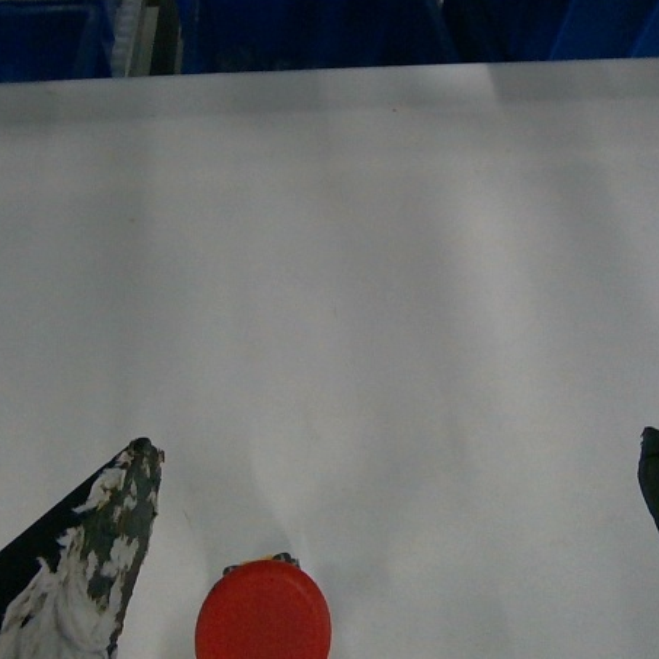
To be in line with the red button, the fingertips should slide 3.3 centimeters left.
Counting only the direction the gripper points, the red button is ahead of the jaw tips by 2.0 centimeters.
